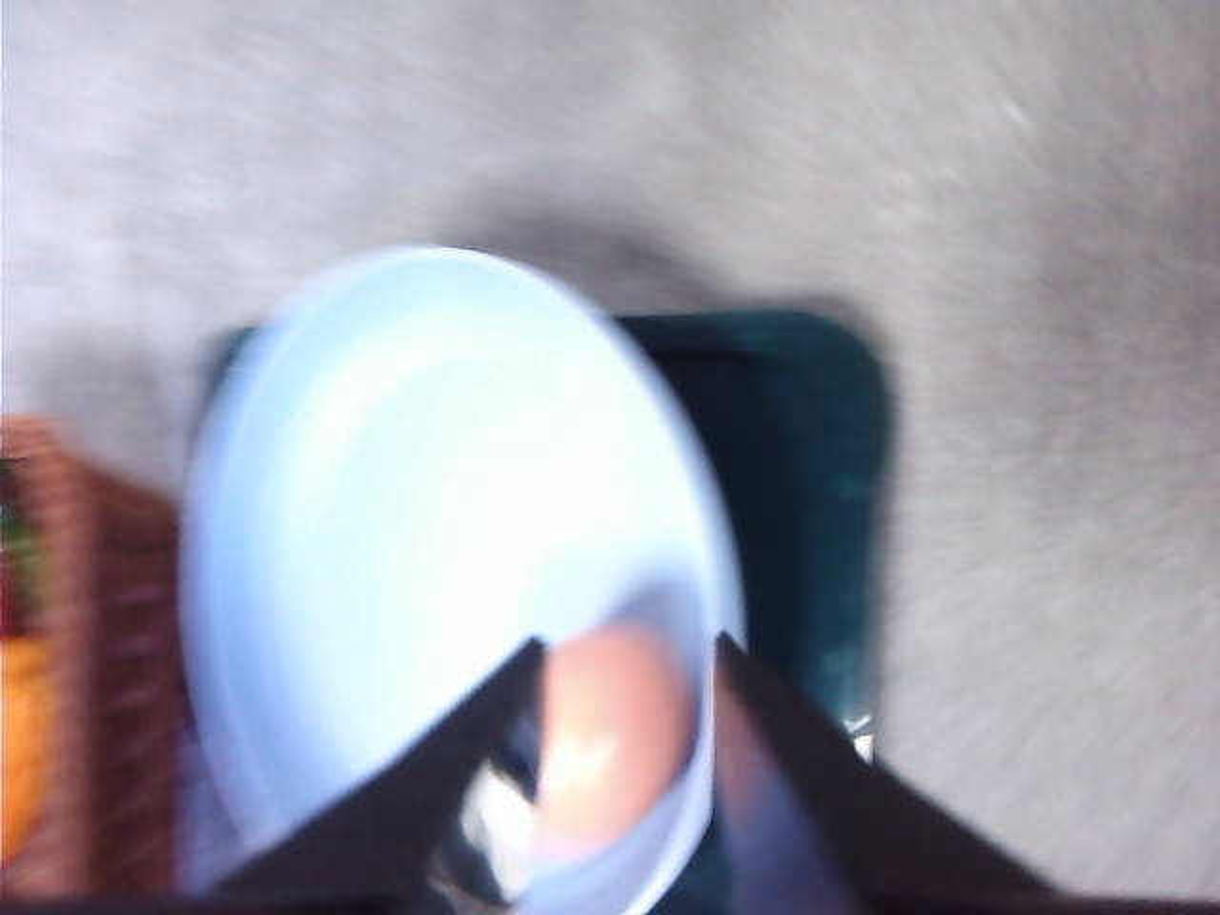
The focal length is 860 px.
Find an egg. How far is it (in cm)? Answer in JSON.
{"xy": [616, 694], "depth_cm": 18.9}
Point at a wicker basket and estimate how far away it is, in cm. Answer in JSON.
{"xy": [107, 534], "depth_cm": 31.8}
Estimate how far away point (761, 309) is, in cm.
21.0
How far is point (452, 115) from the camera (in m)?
0.272
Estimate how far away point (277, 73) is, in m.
0.325
